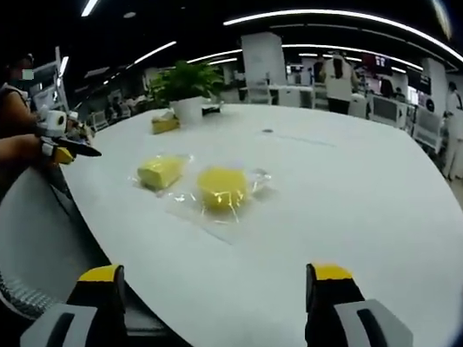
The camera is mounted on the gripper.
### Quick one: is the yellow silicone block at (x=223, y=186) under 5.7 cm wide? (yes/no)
No.

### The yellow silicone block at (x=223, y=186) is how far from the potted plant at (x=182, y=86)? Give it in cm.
67.6 cm.

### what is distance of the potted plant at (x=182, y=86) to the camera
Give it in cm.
74.9 cm.

